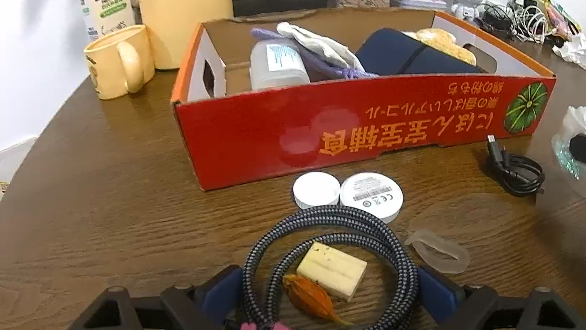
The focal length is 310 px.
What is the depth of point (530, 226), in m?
0.189
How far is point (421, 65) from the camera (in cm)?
25.5
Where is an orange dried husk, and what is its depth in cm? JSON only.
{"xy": [312, 300], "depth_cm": 14.3}
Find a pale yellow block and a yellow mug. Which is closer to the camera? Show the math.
Pale yellow block: pixel (333, 273), depth: about 15.2 cm
Yellow mug: pixel (117, 59), depth: about 29.3 cm
Depths: 15.2 < 29.3
Answer: pale yellow block
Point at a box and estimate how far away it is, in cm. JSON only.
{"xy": [366, 131], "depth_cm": 20.9}
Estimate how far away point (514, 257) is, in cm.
17.1
